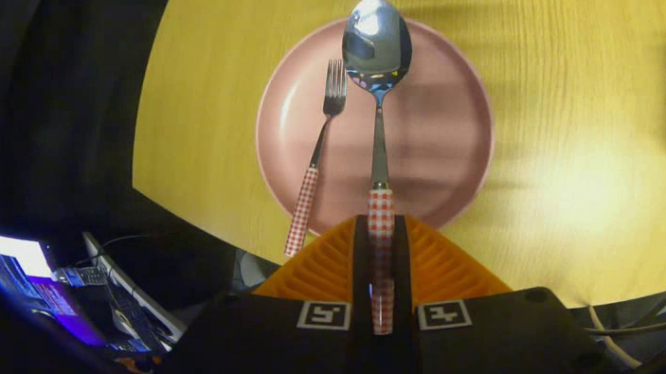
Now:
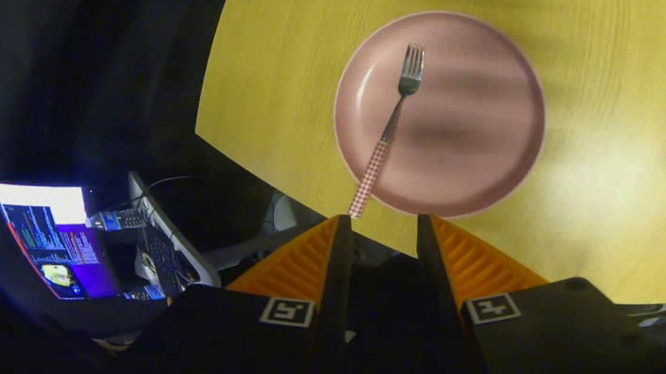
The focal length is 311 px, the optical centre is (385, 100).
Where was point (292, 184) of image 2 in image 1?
[229, 227]
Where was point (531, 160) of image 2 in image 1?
[483, 162]
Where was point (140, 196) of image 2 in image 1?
[97, 255]
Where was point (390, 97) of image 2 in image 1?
[316, 120]
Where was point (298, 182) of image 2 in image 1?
[235, 224]
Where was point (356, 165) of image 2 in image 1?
[287, 198]
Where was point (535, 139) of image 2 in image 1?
[484, 136]
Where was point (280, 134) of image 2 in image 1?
[210, 174]
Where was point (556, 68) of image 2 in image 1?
[492, 56]
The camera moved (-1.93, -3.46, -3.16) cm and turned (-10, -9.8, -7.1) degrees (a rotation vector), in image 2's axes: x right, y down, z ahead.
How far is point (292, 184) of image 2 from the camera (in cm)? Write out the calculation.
Same point in image 1: (229, 227)
Lens distortion: too large to triangulate
Depth by eye ≈ 38.6 cm
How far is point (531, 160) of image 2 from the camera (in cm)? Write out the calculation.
Same point in image 1: (483, 162)
Lens distortion: too large to triangulate
Depth by eye ≈ 23.6 cm
